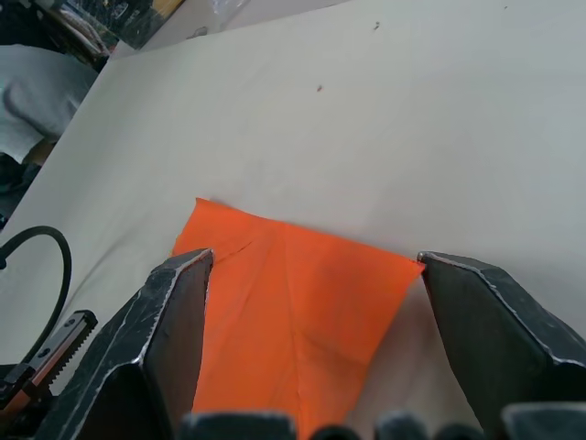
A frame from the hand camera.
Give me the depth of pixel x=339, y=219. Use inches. That's 5.5 inches.
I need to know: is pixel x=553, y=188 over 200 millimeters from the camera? No
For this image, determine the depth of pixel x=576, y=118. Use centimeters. That's 10.1 centimeters.
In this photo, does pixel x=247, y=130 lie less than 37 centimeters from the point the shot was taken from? Yes
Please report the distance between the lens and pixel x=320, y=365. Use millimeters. The depth is 111 millimeters.
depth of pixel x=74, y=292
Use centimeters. Maybe 27.1 centimeters.
